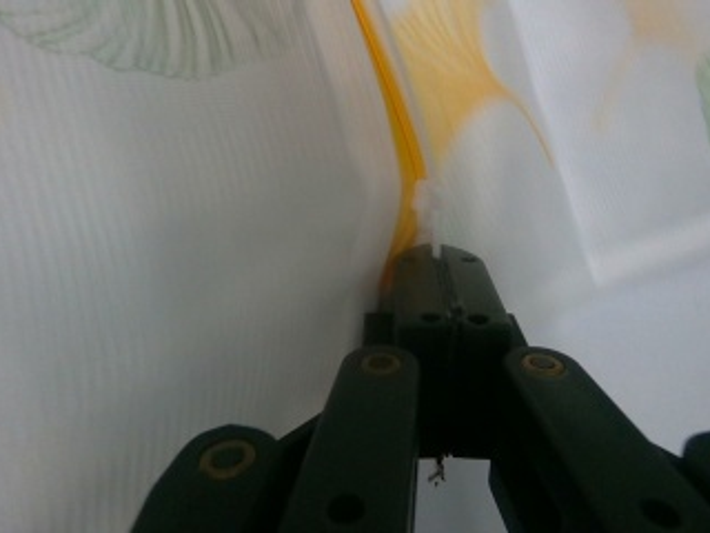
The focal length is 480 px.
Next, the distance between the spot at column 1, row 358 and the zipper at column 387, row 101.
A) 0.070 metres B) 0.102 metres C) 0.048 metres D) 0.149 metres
B)
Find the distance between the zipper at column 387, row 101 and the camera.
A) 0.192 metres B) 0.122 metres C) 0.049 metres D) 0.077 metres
B)
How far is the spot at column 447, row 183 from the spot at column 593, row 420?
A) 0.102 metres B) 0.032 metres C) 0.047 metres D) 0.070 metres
D)
